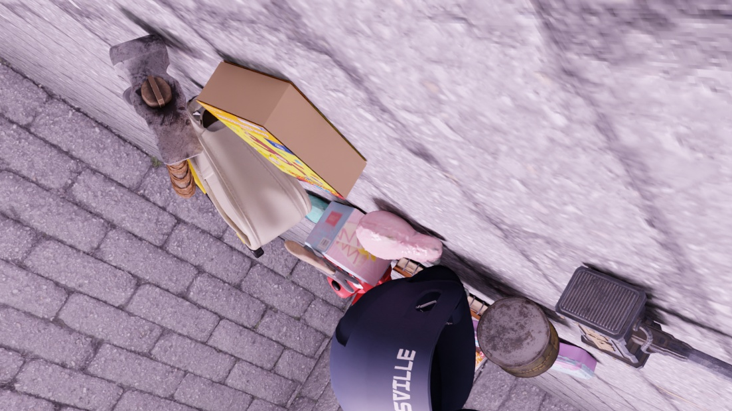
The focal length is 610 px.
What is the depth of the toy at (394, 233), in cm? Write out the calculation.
Edge pixels: (359, 220), (438, 259)
True size ≈ 10.5 cm
Apparent size = √((438 − 359)² + (259 − 220)²) = 88 px
Depth = focal length × true size ÷ apparent size = 610 × 10.5 ÷ 88 = 72.8 cm
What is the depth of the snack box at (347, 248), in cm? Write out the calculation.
Edge pixels: (320, 216), (389, 267)
True size ≈ 12.4 cm
Apparent size = √((389 − 320)² + (267 − 216)²) = 86 px
Depth = focal length × true size ÷ apparent size = 610 × 12.4 ÷ 86 = 88.0 cm
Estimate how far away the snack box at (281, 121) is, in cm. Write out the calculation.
Edge pixels: (216, 69), (355, 183)
True size ≈ 15.6 cm
Apparent size = √((355 − 216)² + (183 − 69)²) = 180 px
Depth = focal length × true size ÷ apparent size = 610 × 15.6 ÷ 180 = 52.9 cm
